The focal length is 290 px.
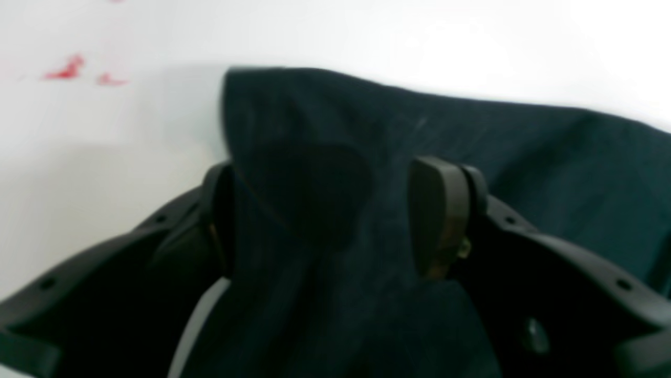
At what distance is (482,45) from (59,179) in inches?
8.40

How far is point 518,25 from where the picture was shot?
0.159 meters

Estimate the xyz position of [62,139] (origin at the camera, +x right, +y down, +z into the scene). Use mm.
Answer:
(-117, -22, 118)

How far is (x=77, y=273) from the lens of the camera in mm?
53

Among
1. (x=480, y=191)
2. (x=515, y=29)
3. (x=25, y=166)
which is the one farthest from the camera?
(x=515, y=29)

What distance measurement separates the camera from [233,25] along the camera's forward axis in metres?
0.131

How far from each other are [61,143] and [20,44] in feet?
0.141

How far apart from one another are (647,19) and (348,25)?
0.634ft

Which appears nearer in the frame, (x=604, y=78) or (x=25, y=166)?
(x=25, y=166)

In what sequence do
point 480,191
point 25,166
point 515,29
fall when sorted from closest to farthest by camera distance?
point 480,191 < point 25,166 < point 515,29

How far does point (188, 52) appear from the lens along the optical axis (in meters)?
0.127

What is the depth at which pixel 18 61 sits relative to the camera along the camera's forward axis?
0.114m

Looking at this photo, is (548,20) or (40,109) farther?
(548,20)

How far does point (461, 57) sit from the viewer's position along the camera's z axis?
0.154m

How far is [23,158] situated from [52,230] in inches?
1.25

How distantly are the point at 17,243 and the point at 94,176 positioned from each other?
0.041 meters

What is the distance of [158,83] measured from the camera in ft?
0.411

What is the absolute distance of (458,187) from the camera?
0.080 metres

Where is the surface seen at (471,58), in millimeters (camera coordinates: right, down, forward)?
(71, -73, 155)

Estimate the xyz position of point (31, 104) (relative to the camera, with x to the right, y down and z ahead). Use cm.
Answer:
(-12.8, -3.6, 11.5)

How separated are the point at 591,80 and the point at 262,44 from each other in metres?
0.192

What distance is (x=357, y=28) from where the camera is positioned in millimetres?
142

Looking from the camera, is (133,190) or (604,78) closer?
(133,190)
